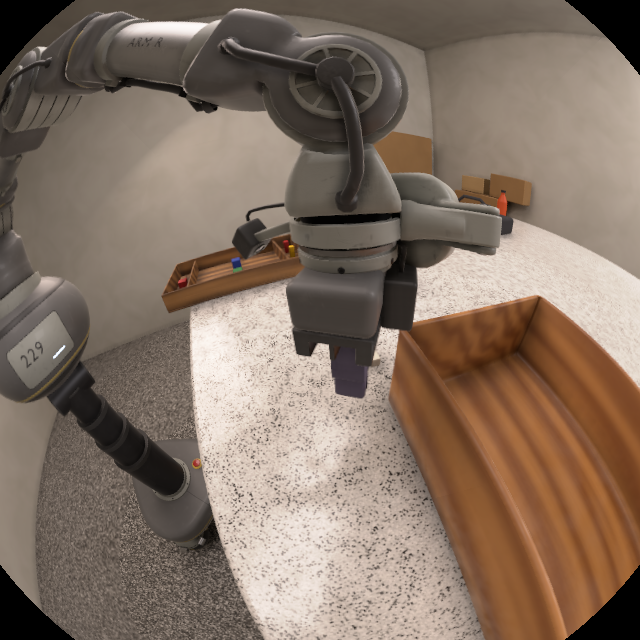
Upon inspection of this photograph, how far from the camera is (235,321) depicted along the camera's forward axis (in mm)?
487

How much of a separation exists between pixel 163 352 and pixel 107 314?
2.555ft

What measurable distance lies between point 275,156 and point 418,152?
1.592 meters

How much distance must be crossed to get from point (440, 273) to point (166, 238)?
206.2 centimetres

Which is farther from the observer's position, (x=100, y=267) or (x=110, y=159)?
(x=100, y=267)

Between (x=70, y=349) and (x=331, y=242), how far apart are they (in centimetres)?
53.6

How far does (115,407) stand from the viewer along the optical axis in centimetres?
126.3

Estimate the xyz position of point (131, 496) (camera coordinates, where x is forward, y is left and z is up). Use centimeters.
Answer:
(76.4, 100.3, -94.0)

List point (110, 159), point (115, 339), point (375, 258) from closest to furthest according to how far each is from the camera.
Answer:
point (375, 258) < point (110, 159) < point (115, 339)

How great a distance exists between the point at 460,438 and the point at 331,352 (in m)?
0.113

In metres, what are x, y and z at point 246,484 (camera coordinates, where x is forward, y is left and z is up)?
(0.217, 0.081, -0.182)

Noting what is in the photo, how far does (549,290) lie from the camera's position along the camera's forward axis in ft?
1.589

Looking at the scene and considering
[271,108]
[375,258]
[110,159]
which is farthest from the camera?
[110,159]

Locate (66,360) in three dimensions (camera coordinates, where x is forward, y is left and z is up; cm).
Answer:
(28.5, 49.9, -8.0)

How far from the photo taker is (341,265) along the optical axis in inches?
4.94

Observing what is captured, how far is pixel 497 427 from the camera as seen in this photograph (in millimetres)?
223

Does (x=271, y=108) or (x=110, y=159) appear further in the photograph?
(x=110, y=159)

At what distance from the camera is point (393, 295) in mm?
142

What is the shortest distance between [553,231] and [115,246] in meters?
4.009

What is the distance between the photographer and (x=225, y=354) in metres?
0.403

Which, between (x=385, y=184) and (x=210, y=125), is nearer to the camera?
(x=385, y=184)

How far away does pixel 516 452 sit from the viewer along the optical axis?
188 mm

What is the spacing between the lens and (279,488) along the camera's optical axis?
214 mm
